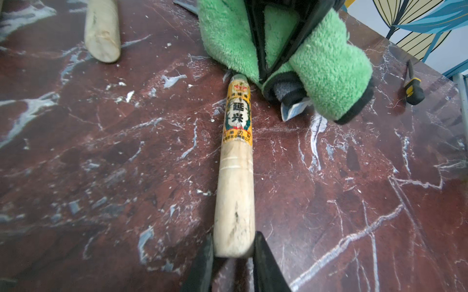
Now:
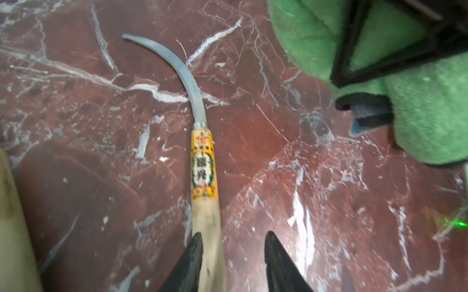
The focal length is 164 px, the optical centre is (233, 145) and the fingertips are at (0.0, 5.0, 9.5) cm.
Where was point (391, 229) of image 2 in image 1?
[395, 144]
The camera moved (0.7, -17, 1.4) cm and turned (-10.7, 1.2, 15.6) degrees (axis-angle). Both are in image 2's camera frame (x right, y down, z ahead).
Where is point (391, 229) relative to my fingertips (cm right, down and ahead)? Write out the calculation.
Same point in image 1: (395, 144)
Lens distortion: small
Corrected for the turn = (395, 144) rotated by (10.7, -1.2, -15.6) degrees = (385, 69)
Shift in y = 69 − 229 = -160 px
Pixels from centre = 69 − 145 = -76 px
Depth = (focal length × move down − pixels from centre × move ahead) ÷ shift = (164 × (-17) − (-76) × 1.4) ÷ (-160) = (-2788 − (-106.4)) ÷ (-160) = -2681.6 ÷ (-160) = 16.8 cm
Right of the camera ≈ 16.2 cm
Down from the camera ≈ 8.1 cm
Offset = (right, down, depth) − fingertips = (16.2, 8.1, 16.8) − (0.0, 5.0, 9.5) = (16.2, 3.1, 7.3) cm
Between the fingers? no
